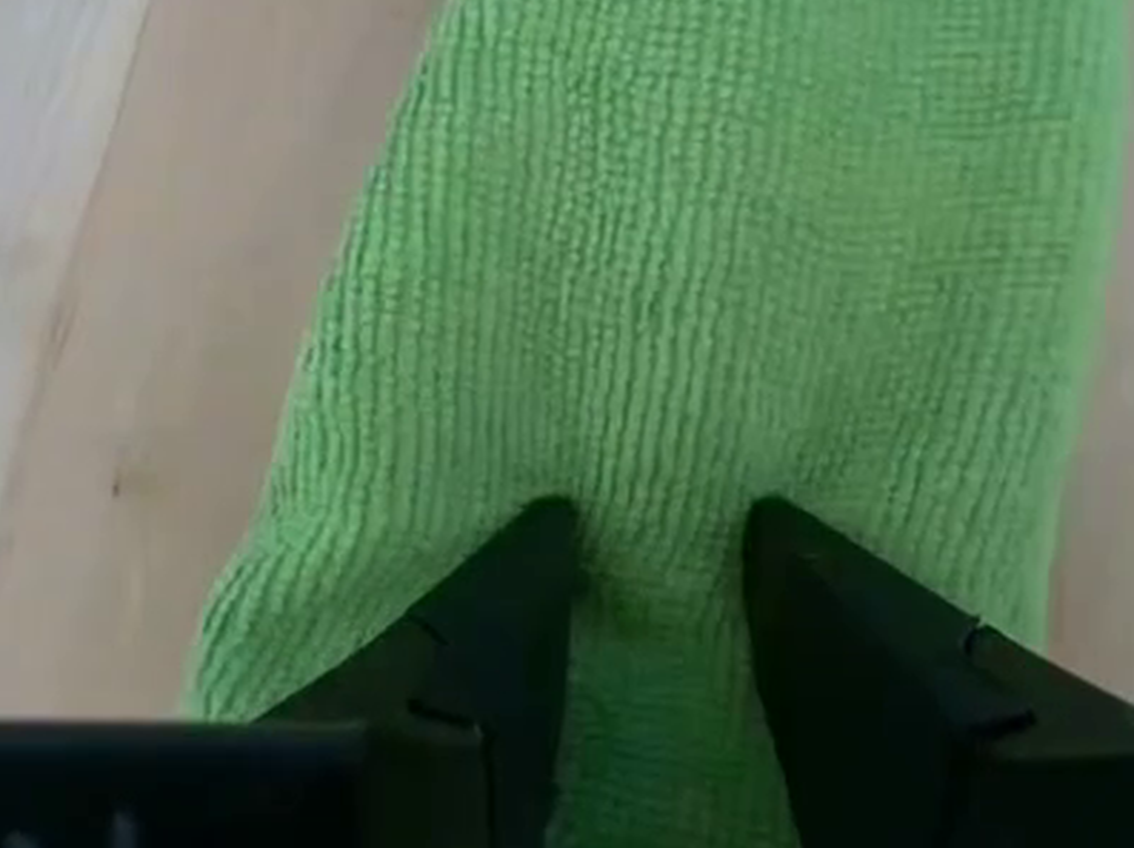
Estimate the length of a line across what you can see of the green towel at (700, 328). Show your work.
True size ~ 8.4 cm
Edge pixels: (360, 205), (1064, 461)
Size in the image = sqrt((1064 - 360)**2 + (461 - 205)**2) = 749 px
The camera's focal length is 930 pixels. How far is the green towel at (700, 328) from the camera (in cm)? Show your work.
Distance from the camera = focal length * true size / size in the image = 930 * 8.4 / 749 = 10.4 cm
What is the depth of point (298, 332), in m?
0.124
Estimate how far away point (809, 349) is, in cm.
10.6
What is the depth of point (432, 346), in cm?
10.3
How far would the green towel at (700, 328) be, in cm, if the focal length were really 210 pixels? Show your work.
Distance from the camera = focal length * true size / size in the image = 210 * 8.4 / 749 = 2.4 cm
